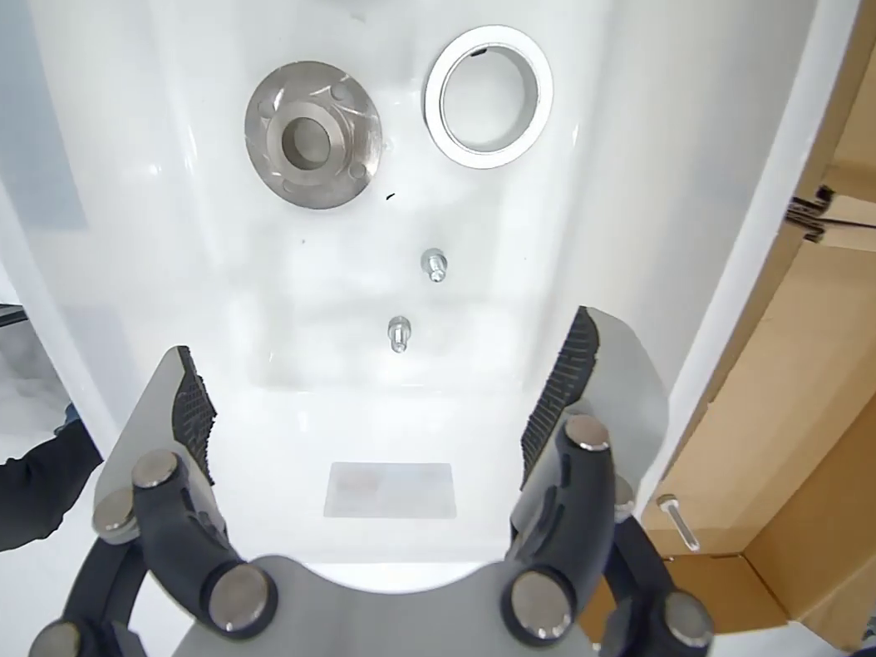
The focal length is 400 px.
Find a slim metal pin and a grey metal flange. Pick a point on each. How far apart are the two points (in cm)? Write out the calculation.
Slim metal pin: pixel (672, 511), depth ≈ 28.8 cm
Grey metal flange: pixel (312, 135), depth ≈ 15.0 cm
Difference in the image plane ≈ 32.5 cm
Depth difference = 28.8 − 15.0 = 13.8 cm
Distance = √(difference in the image plane² + depth difference²) = √(32.5² + 13.8²) = 35.3 cm
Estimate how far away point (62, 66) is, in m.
0.119
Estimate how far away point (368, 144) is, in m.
0.162
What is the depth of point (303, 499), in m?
0.186
